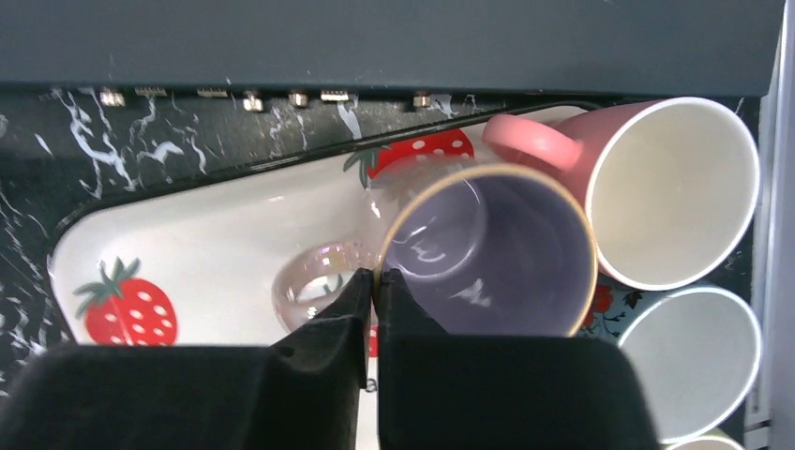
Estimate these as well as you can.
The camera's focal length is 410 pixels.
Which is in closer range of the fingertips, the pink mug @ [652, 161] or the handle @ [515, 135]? handle
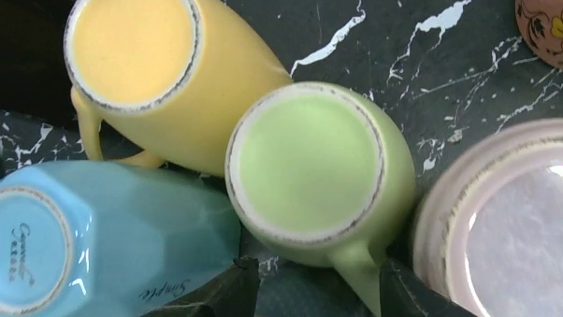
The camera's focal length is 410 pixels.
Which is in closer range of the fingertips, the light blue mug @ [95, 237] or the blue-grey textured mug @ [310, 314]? blue-grey textured mug
